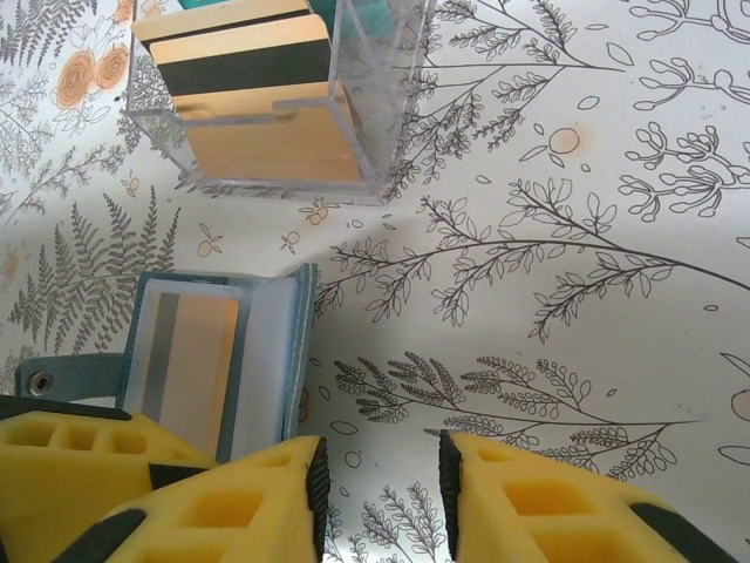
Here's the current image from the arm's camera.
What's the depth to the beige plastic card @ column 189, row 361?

It's 18.9cm away.

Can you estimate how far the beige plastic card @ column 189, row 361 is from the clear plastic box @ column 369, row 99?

Just about 12.6cm.

